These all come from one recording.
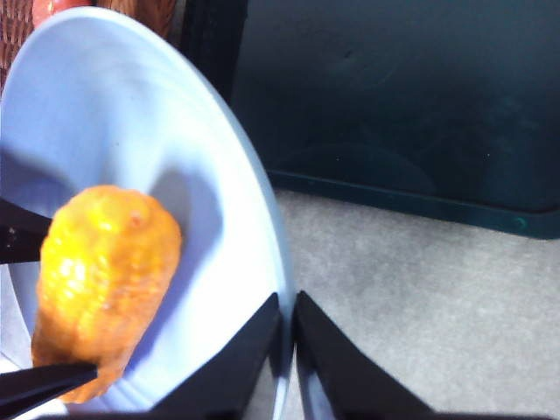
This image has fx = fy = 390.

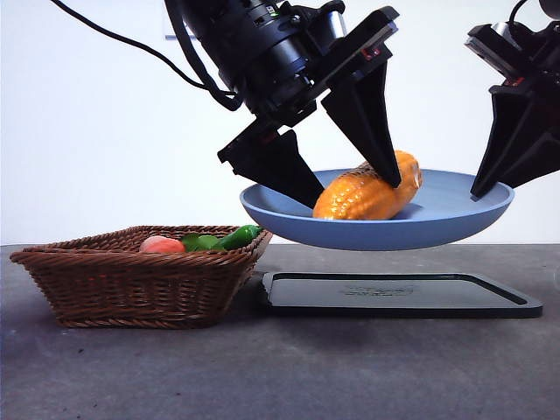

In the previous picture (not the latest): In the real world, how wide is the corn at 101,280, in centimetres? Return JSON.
{"estimate_cm": 4.7}
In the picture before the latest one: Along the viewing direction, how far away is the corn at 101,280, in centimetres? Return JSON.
{"estimate_cm": 14.2}
